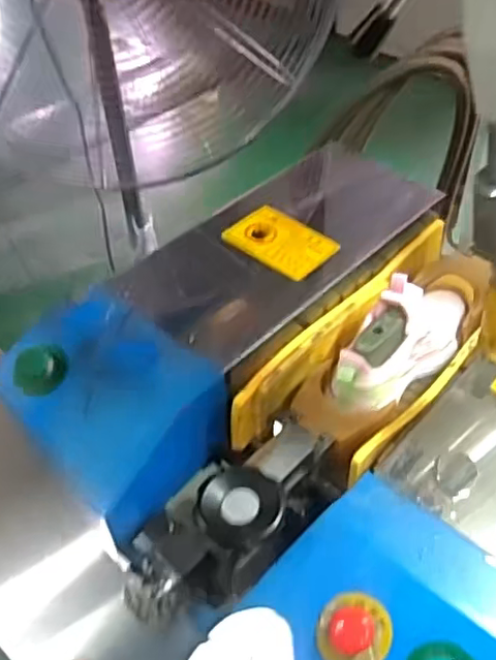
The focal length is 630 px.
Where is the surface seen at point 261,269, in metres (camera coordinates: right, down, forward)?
(0.020, -0.064, 0.748)

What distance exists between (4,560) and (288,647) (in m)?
0.52

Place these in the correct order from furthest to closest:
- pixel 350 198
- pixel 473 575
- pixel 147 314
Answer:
1. pixel 350 198
2. pixel 147 314
3. pixel 473 575

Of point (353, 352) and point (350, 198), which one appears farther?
point (350, 198)

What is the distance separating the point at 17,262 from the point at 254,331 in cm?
180.7

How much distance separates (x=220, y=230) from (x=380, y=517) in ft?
1.35

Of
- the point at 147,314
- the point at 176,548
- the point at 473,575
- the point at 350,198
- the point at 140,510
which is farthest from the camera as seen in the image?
the point at 350,198

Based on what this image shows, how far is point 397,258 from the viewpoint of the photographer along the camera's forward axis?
0.79 m

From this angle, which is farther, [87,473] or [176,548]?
[87,473]

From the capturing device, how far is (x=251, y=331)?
2.254ft

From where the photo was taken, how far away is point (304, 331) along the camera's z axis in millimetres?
697

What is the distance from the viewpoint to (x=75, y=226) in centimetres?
240.1

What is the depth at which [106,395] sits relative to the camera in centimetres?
64.2

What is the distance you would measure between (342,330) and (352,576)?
31.4 centimetres

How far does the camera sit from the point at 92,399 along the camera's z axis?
0.64 metres

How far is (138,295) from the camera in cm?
70.5

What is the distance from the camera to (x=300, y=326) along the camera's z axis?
0.70 m

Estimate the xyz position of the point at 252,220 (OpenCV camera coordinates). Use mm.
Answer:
(11, -126, 803)

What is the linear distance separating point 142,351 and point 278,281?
17.8 centimetres

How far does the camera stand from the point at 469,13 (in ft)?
1.28

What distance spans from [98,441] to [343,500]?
9.87 inches

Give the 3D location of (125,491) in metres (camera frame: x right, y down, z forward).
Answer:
(-0.110, 0.151, 0.585)

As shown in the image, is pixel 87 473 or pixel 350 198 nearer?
pixel 87 473
